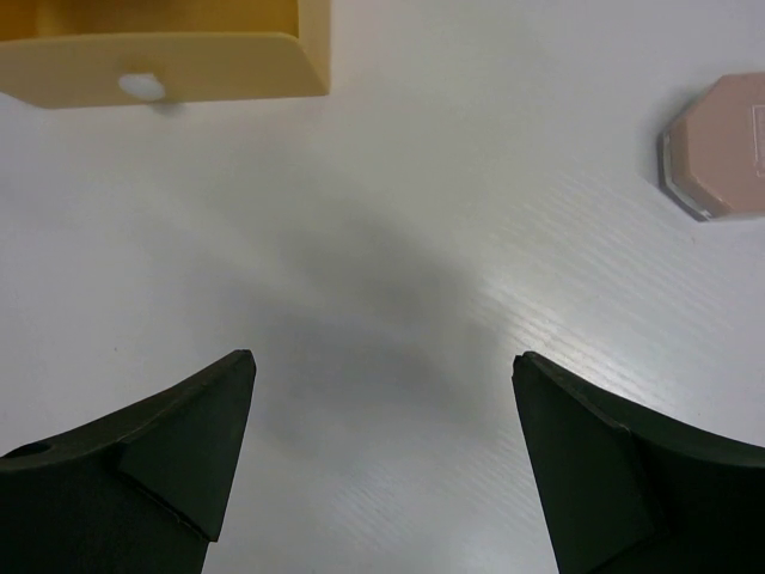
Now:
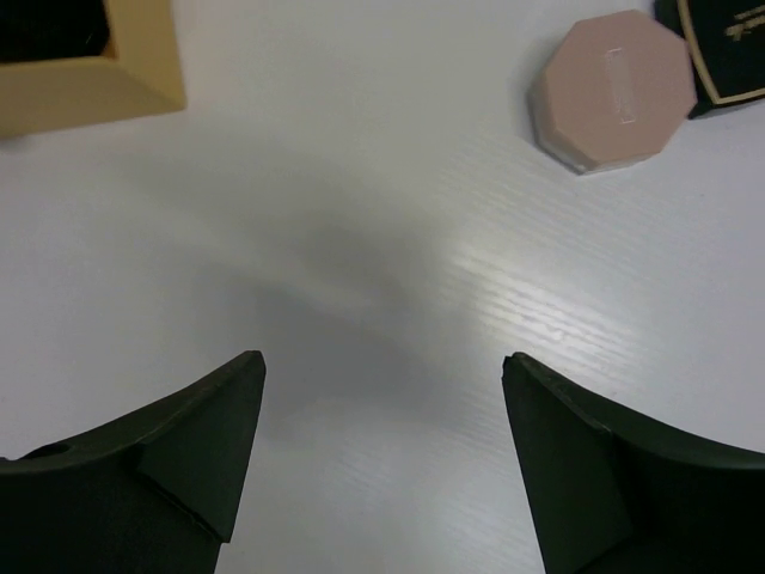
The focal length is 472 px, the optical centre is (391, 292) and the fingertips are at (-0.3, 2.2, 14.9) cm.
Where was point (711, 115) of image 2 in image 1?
out of view
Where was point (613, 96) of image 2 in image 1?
[753, 148]
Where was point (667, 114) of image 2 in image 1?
out of view
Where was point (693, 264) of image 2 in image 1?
out of view
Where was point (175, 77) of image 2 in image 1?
[326, 63]
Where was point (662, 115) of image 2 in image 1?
out of view
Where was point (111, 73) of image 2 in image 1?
[290, 48]
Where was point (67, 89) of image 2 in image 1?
[243, 59]
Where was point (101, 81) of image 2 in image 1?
[277, 55]
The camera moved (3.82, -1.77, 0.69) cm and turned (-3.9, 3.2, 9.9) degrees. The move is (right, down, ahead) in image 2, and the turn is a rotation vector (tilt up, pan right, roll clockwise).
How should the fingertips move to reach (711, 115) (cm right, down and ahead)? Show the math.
In image 1: out of view, so can't triangulate
Depth ≈ 21.8 cm
Right of the camera ≈ 15.0 cm
Down from the camera ≈ -8.3 cm
From the fingertips = (right, down, depth) - fingertips = (15.0, -8.3, 21.8) - (-0.3, 2.2, 14.9) = (15.3, -10.5, 6.9) cm
Would the fingertips close on that exact spot? no
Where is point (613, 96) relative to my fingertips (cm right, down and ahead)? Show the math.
In image 1: (753, 148)
Lens distortion: small
Without the rotation = (753, 148) rotated by (3.9, -3.2, -9.9) degrees = (690, 61)
Disparity in x = 690 - 613 = 77 px
Pixels from centre = 690 - 391 = 299 px
Depth = (focal length × move right - pixels from centre × move ahead) / disparity = (472 × 3.82 - 299 × 0.69) / 77 = (1803.04 - 206.31) / 77 = 1596.73 / 77 = 20.7 cm
Right of the camera ≈ 9.8 cm
Down from the camera ≈ -8.7 cm
From the fingertips = (right, down, depth) - fingertips = (9.8, -8.7, 20.7) - (-0.3, 2.2, 14.9) = (10.1, -10.9, 5.8) cm
Would the fingertips close on that exact spot? no
